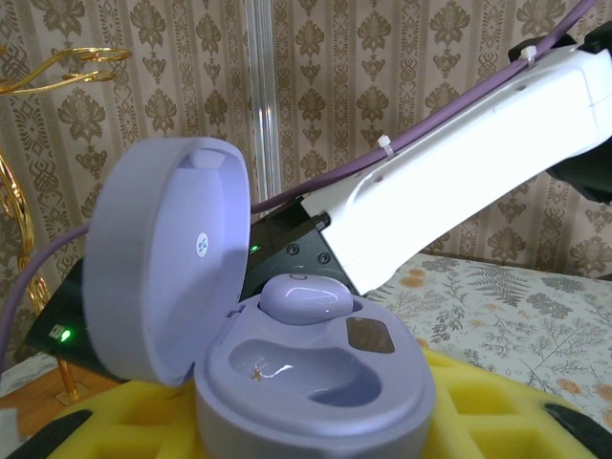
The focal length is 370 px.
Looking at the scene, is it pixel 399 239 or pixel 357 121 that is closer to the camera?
pixel 399 239

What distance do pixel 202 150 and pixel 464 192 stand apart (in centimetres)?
17.5

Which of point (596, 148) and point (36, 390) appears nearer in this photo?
point (596, 148)

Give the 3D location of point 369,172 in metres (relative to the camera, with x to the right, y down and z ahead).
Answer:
(0.033, -0.032, 0.207)

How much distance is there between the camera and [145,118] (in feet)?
2.008

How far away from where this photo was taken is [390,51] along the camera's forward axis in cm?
72.3

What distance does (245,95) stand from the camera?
832 mm

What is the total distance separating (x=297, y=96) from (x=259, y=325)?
0.830m

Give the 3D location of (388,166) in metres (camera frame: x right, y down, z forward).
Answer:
(0.043, -0.035, 0.204)

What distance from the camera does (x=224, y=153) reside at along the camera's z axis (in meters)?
0.080

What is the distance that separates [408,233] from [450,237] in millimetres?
619

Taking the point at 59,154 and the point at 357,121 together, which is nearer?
the point at 59,154

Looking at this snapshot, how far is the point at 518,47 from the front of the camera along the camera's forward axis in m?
0.246

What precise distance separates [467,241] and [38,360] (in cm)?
74.7

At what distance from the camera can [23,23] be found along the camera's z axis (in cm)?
44.6

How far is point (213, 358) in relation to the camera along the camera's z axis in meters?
0.062

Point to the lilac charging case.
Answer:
[316, 382]

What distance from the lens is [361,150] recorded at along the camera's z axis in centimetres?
80.8
